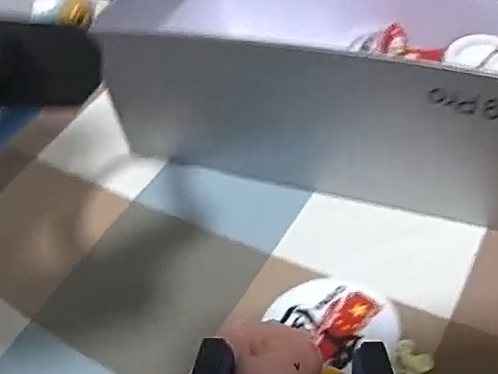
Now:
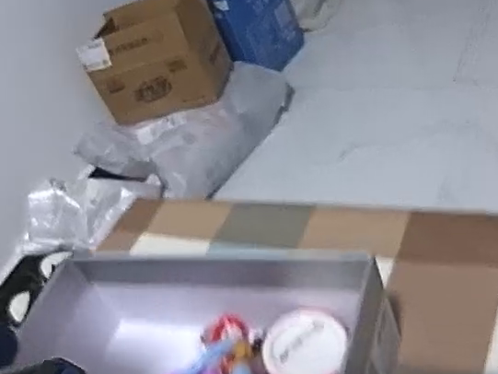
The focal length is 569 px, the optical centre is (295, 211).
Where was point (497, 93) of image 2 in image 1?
out of view
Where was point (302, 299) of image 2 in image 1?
[497, 11]
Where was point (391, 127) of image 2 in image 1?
hidden
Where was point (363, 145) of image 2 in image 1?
hidden
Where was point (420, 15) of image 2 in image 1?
out of view
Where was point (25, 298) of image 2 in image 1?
hidden
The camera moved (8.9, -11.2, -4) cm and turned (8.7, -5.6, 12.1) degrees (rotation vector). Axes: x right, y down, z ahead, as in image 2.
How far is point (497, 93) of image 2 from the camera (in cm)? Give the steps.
In image 1: out of view, so can't triangulate
Depth by eye ≈ 109.3 cm
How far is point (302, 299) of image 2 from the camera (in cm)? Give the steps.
In image 1: (497, 11)
Lens distortion: too large to triangulate
Depth by eye ≈ 26.8 cm
